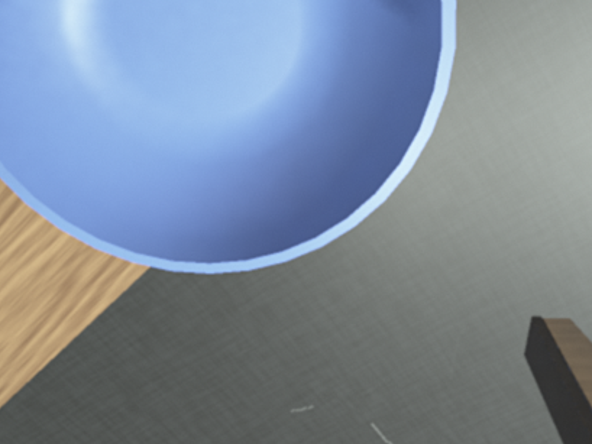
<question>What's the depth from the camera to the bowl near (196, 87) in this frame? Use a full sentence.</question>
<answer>In this image, the depth of the bowl near (196, 87) is roughly 187mm.</answer>
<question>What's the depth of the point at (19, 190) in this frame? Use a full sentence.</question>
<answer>In this image, the depth of the point at (19, 190) is roughly 171mm.</answer>
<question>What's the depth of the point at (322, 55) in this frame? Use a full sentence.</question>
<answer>In this image, the depth of the point at (322, 55) is roughly 183mm.</answer>
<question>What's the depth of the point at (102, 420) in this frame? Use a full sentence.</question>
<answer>In this image, the depth of the point at (102, 420) is roughly 252mm.</answer>
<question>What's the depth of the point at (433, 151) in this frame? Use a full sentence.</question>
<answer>In this image, the depth of the point at (433, 151) is roughly 203mm.</answer>
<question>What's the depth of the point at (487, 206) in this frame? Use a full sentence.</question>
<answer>In this image, the depth of the point at (487, 206) is roughly 211mm.</answer>
